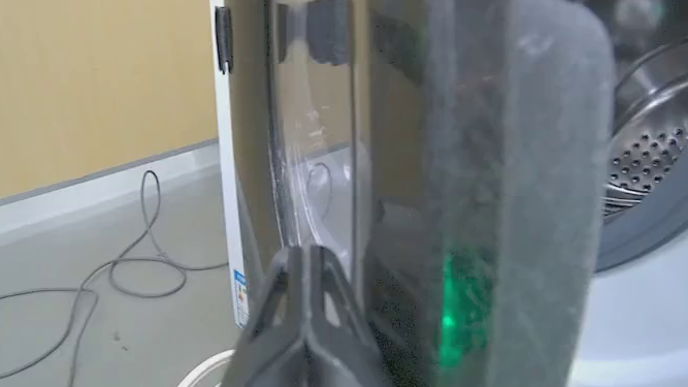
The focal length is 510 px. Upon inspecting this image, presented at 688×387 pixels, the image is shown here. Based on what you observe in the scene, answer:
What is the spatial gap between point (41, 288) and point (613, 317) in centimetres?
88.4

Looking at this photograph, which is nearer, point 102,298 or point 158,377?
point 158,377

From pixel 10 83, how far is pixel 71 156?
19.2 cm

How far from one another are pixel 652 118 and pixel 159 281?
79.4 centimetres

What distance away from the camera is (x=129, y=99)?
3.537 ft

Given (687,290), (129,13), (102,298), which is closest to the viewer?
(687,290)

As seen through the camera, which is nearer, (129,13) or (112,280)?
(112,280)

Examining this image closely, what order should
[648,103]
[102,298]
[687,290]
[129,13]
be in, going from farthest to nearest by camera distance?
[129,13]
[102,298]
[648,103]
[687,290]

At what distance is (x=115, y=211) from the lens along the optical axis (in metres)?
1.106

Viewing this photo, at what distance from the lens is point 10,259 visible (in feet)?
3.022

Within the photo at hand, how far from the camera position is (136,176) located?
3.818 ft

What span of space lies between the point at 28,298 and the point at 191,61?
62.2cm

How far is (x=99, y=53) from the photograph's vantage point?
39.12 inches

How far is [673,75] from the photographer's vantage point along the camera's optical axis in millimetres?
621

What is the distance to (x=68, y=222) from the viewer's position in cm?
104.8

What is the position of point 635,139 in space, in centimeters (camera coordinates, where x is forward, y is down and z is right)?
(66.4, -6.5, 36.1)

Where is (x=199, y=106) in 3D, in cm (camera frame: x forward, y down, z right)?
(122.0, -20.9, -35.3)

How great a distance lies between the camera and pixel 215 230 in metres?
1.054

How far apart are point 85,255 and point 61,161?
0.718 feet

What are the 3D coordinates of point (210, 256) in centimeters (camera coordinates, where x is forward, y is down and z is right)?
(96.8, 12.5, -26.3)

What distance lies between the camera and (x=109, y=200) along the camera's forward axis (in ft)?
3.726

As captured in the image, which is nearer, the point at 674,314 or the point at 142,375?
the point at 674,314

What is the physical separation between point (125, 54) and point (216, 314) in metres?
0.587
